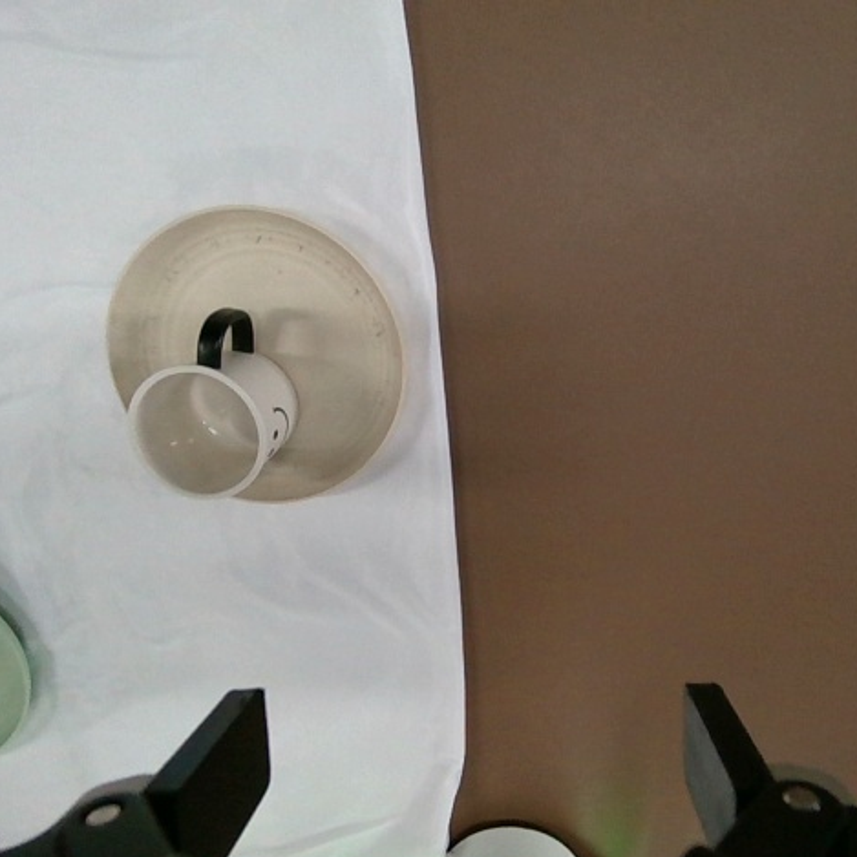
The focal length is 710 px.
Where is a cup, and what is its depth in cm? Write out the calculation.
Location: (212, 419)
Endpoints: (157, 473), (269, 360)
Size in the image = √((269 − 157)² + (473 − 360)²) = 159 px
True size ≈ 11.6 cm
Distance = focal length × true size ÷ size in the image = 710 × 11.6 ÷ 159 = 51.8 cm
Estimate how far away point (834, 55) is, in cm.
48.8
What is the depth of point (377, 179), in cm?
51.4
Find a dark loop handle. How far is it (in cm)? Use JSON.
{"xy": [229, 318], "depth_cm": 49.0}
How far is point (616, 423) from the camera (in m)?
0.566
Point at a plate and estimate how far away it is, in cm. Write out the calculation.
Location: (322, 315)
Endpoints: (140, 251), (382, 443)
Size in the image = √((382 − 140)² + (443 − 251)²) = 309 px
True size ≈ 22.4 cm
Distance = focal length × true size ÷ size in the image = 710 × 22.4 ÷ 309 = 51.5 cm
